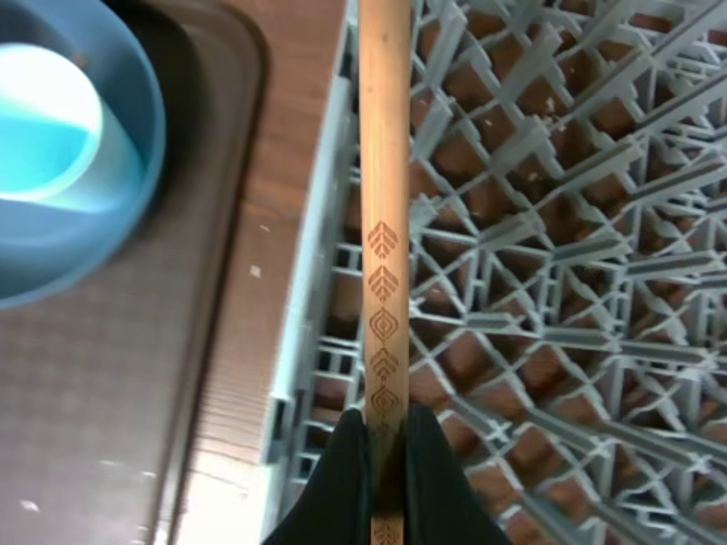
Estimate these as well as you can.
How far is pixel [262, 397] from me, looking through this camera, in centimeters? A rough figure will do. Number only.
32
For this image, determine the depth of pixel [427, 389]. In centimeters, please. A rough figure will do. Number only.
33
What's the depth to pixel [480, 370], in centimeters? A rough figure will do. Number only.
33
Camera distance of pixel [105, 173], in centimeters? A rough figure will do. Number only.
26
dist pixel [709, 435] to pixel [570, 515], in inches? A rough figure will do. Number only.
4
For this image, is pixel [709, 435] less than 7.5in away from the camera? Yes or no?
no
